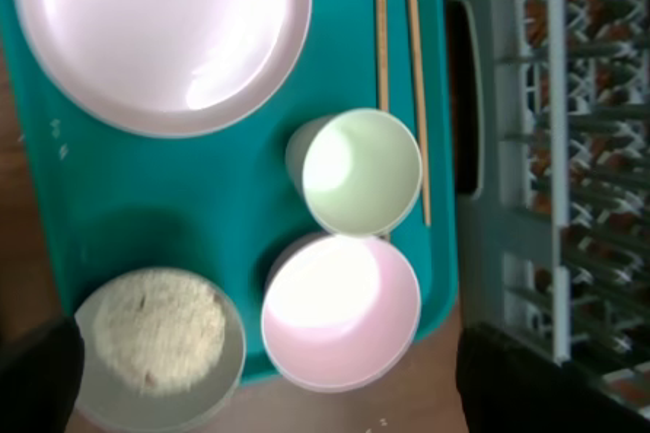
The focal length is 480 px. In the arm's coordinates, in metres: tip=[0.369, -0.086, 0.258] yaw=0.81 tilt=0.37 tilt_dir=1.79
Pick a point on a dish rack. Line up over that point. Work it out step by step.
Dish rack: pixel (596, 8)
Going straight down, the gripper lands at: (195, 167)
Offset right in the picture ≈ 0.320 m
Offset up in the picture ≈ 0.125 m
Picture right, in the arm's axes = (cos(yaw), sin(yaw)) = (cos(0.81), sin(0.81)) = (0.689, 0.724)
Picture up, in the arm's axes = (-sin(yaw), cos(yaw)) = (-0.724, 0.689)
Move = offset right × picture right + offset up × picture up = 0.320 × (0.689, 0.724) + 0.125 × (-0.724, 0.689) = (0.130, 0.318) m
Target = tip + move = (0.369, -0.086) + (0.130, 0.318) = (0.499, 0.232) m
Distance to move = √(0.130² + 0.318²) = 0.344 m
Lined up before the move (within 0.02 m)? 0.344 ≥ 0.02, so no
